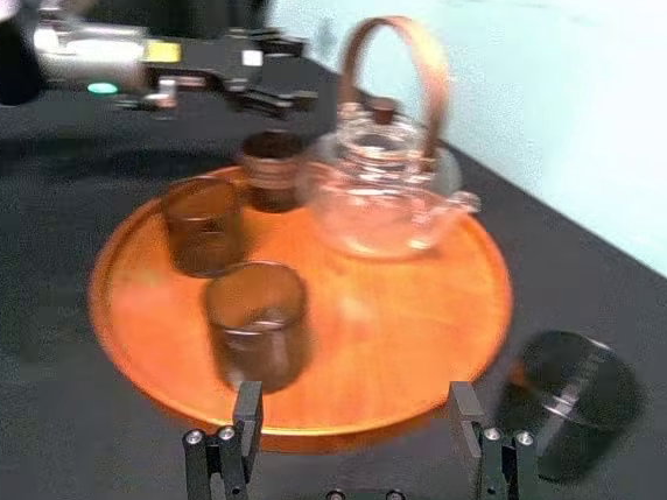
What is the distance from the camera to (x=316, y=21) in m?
0.888

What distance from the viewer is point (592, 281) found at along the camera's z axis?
394 mm

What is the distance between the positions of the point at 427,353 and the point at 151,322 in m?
0.202

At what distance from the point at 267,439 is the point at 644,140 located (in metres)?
0.405

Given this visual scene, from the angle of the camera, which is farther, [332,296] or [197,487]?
[332,296]

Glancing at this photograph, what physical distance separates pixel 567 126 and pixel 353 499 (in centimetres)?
46.5

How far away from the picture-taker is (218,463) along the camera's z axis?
0.151 meters

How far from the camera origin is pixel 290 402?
28.9cm

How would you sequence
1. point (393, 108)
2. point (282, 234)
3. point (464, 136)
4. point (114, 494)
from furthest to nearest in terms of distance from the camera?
1. point (464, 136)
2. point (282, 234)
3. point (393, 108)
4. point (114, 494)

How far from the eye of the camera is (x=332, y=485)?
0.822 feet

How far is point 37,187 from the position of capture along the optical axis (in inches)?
19.31

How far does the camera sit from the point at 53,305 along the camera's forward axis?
353 millimetres

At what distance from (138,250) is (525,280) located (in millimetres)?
338

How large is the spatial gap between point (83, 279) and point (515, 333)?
34.8 centimetres

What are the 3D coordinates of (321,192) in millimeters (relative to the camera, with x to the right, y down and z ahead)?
(-11, -49, 399)

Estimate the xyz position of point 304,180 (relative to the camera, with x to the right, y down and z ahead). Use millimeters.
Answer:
(-26, -63, 417)

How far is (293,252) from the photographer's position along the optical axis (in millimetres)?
412

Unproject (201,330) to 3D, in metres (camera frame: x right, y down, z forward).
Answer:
(-0.096, 0.058, 0.333)

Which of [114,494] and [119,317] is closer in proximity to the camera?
[114,494]

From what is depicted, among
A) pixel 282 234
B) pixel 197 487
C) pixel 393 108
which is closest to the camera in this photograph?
pixel 197 487

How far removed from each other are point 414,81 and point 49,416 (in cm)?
60.0

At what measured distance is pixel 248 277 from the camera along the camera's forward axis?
30.9 cm

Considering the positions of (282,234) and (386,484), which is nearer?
(386,484)
